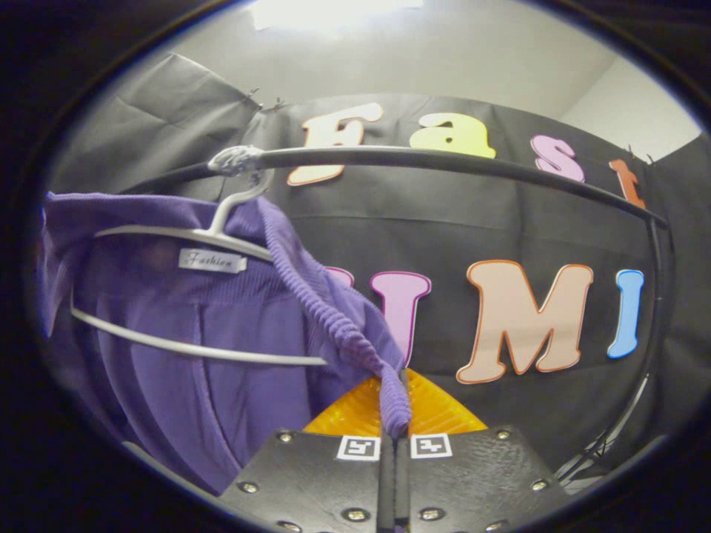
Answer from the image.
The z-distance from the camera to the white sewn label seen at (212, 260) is 16 cm.
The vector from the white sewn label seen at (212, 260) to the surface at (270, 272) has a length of 5 cm.
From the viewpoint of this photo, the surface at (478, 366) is 39 cm away.
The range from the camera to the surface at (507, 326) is 39 cm.
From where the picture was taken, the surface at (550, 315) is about 37 cm away.
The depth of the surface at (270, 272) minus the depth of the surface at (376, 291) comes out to -29 cm.
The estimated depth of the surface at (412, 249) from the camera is 48 cm.
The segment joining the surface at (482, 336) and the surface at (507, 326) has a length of 6 cm.
